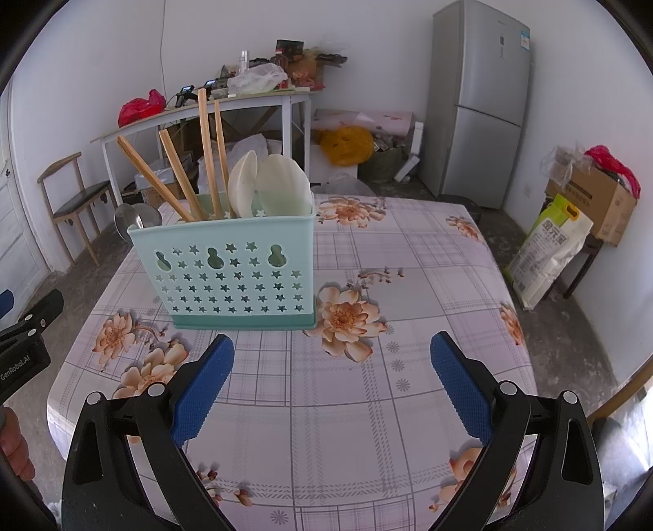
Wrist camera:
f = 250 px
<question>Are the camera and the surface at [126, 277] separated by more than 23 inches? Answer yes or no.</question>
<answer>No.</answer>
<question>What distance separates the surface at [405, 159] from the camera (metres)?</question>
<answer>Around 1.861 metres.</answer>
